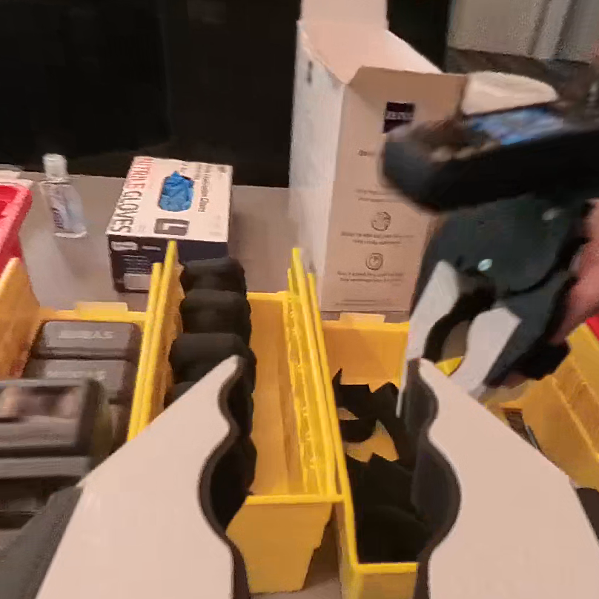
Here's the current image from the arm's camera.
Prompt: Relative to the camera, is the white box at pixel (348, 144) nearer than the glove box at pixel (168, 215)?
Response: yep

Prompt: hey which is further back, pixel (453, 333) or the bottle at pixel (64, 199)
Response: bottle at pixel (64, 199)

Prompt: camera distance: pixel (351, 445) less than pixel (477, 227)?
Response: nope

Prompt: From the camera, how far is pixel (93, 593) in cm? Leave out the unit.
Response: 7.1

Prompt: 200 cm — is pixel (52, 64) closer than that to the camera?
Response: yep

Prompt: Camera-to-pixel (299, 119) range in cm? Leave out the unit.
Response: 71.4

